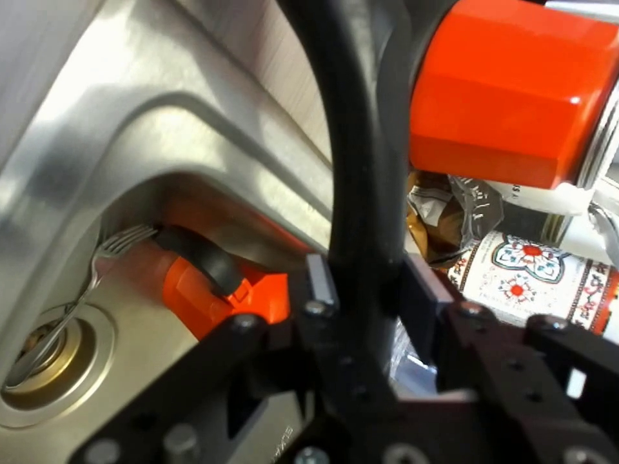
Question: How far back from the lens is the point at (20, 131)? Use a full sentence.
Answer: The distance between the lens and the point at (20, 131) is 0.120 m.

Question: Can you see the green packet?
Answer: Nope

